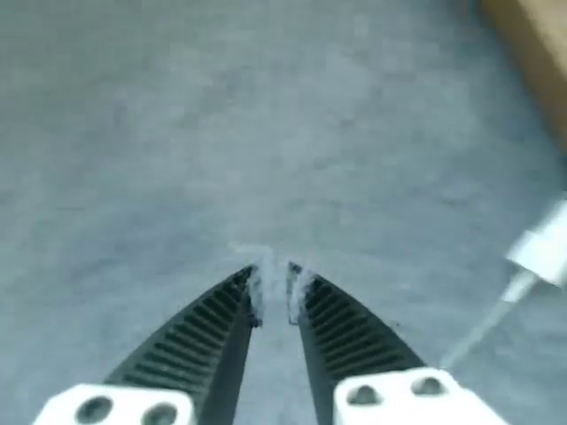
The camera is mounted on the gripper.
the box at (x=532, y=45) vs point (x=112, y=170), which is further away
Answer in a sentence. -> Point (x=112, y=170) sits farther back.
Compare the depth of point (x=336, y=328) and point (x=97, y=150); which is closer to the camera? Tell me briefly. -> Point (x=336, y=328), I think.
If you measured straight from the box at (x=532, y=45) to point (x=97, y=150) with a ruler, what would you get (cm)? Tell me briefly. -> Roughly 25.9 cm.
